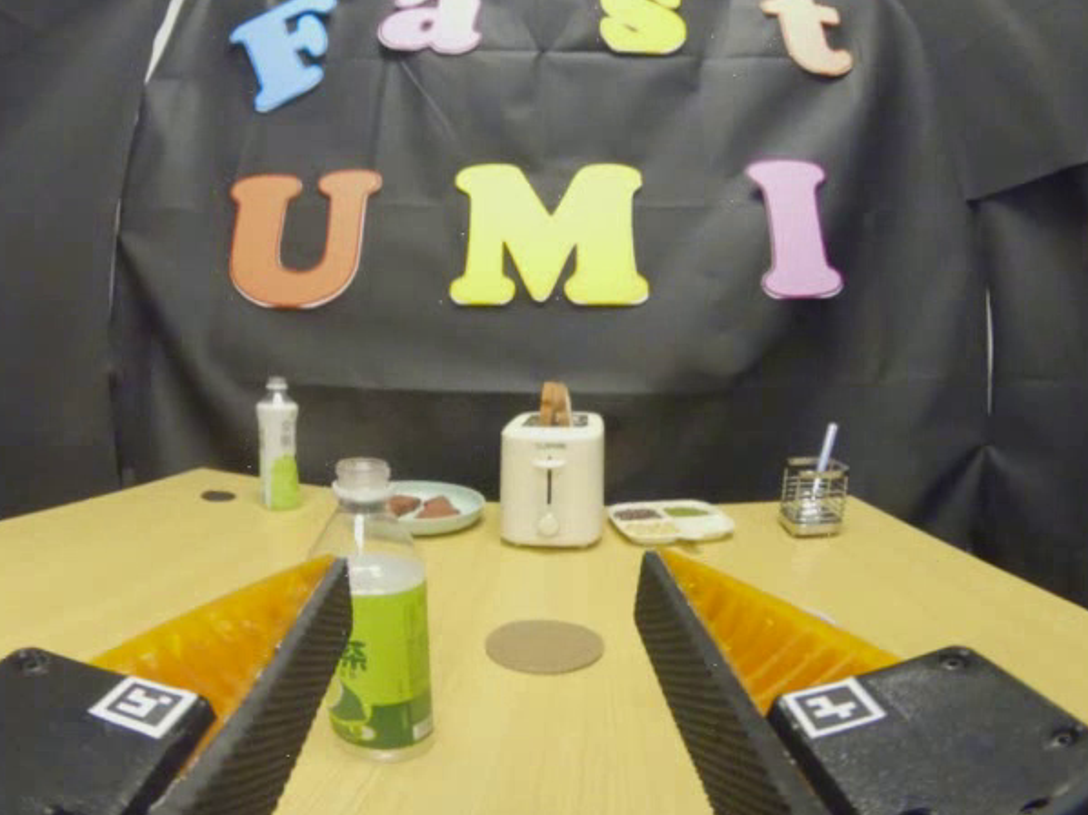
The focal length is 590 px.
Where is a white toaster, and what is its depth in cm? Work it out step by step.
Pixel: (548, 490)
Edges: (501, 479), (603, 479)
Size in the image = 603 - 501 = 102 px
Physical size ≈ 12.0 cm
Depth = focal length · physical size / size in the image = 590 · 12.0 / 102 = 69.4 cm
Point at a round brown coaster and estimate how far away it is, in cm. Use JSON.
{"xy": [539, 644], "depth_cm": 40.5}
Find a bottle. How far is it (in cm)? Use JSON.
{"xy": [377, 699], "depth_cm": 23.8}
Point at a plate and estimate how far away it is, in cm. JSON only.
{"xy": [459, 493], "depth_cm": 85.0}
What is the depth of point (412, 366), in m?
1.004
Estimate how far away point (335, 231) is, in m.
1.070
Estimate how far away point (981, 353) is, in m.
0.850
